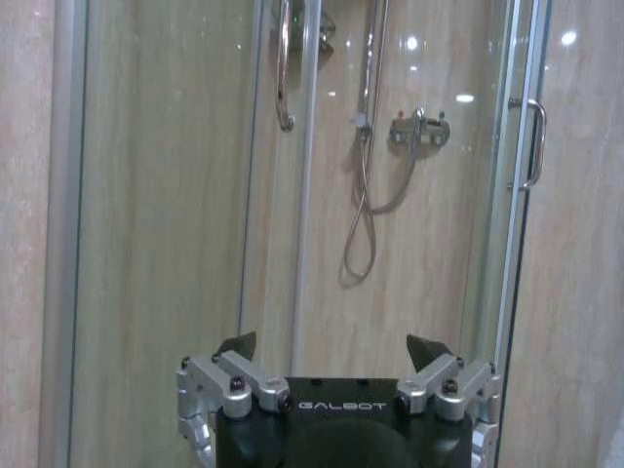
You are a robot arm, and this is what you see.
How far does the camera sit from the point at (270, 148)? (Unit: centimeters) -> 124.7 centimeters
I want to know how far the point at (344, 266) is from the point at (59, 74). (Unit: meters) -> 0.903 meters
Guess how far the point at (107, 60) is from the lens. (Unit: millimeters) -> 601 millimeters
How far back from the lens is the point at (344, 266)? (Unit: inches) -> 47.4 inches
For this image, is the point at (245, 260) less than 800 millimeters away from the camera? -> no
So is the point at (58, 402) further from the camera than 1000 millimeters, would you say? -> no
